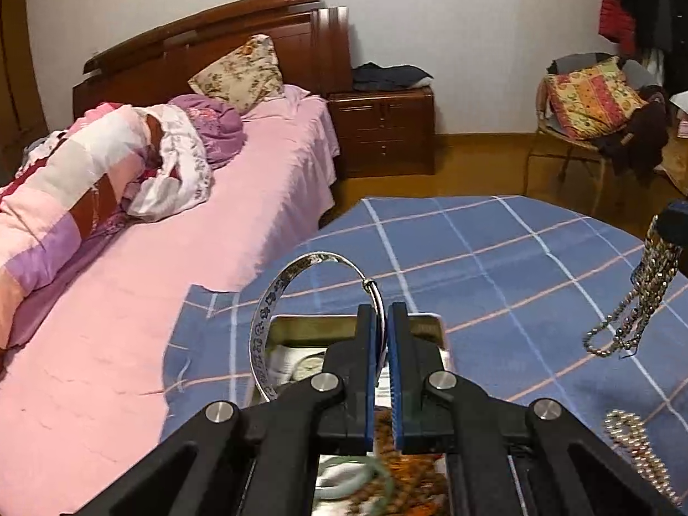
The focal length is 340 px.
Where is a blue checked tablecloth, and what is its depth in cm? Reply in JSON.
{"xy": [485, 254], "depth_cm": 38.5}
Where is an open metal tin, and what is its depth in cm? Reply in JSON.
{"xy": [433, 320], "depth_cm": 27.2}
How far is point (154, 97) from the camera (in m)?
1.612
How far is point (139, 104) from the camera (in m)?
1.622
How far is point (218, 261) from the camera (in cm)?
64.6
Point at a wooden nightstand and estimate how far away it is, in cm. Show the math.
Location: (386, 132)
Opposite edges: (380, 91), (385, 177)
Size in the image = sqrt((385 - 380)^2 + (177 - 91)^2) = 86 px
Actual size ≈ 45.2 cm
Depth = focal length * actual size / size in the image = 340 * 45.2 / 86 = 178.7 cm
